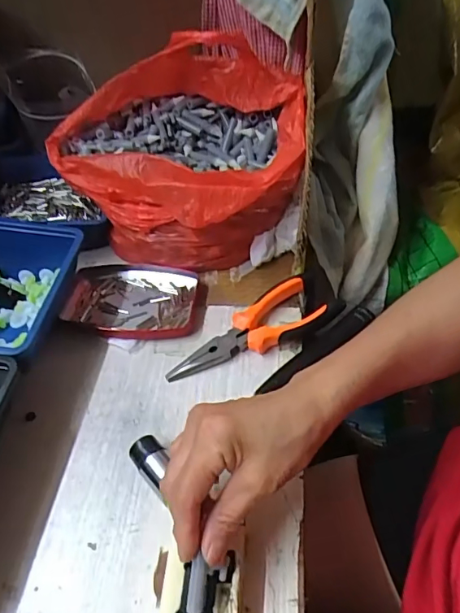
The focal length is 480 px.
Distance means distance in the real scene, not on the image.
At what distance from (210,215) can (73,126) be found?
0.201 m

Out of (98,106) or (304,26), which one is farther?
(98,106)

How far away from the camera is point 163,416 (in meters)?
0.384

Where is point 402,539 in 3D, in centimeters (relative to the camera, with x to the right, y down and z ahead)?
(24.2, 32.7, 68.0)

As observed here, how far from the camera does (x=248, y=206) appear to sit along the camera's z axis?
0.431 meters

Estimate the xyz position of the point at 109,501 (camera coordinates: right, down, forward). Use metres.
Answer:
(-0.084, 0.136, 0.338)

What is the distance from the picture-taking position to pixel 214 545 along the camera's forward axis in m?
0.265

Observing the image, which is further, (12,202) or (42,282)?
(12,202)

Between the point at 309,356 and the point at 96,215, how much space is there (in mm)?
271

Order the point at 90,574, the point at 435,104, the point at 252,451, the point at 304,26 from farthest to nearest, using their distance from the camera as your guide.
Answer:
the point at 435,104 → the point at 304,26 → the point at 90,574 → the point at 252,451

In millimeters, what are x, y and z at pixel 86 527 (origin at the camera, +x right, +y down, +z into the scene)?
(-97, 149, 327)

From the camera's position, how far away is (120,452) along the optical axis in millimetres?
360

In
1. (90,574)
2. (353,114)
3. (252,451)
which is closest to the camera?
(252,451)

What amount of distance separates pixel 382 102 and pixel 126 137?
276mm

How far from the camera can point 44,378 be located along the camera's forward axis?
15.91 inches

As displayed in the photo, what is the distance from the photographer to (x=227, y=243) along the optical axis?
1.517 ft

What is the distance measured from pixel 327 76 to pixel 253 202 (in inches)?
7.69

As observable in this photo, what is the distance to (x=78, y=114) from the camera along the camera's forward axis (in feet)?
1.609

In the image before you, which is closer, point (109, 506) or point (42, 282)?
point (109, 506)

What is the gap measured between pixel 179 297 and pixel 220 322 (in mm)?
51

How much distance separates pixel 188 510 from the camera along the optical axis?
25.9cm

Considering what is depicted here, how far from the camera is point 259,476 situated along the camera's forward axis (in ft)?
0.848

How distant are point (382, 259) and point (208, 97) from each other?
0.266 meters
